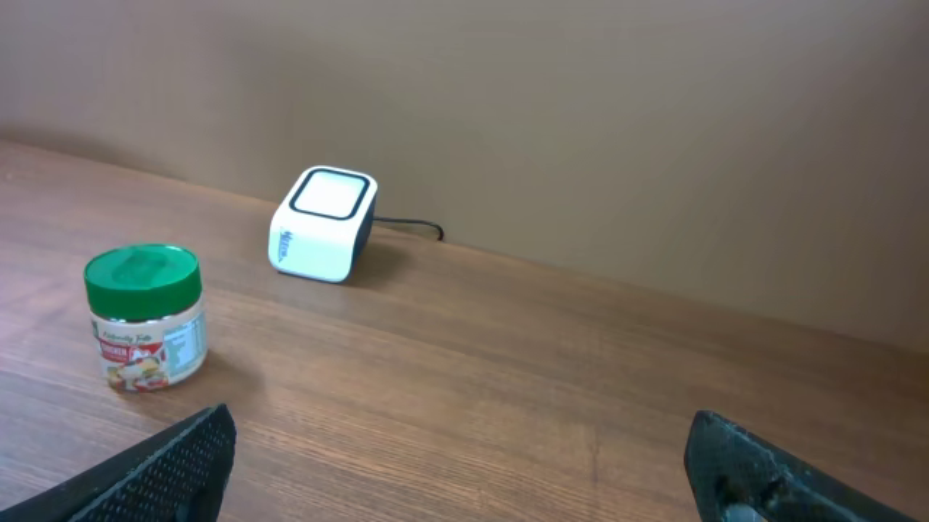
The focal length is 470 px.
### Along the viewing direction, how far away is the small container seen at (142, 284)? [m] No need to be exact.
0.29

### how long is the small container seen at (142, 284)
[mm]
99

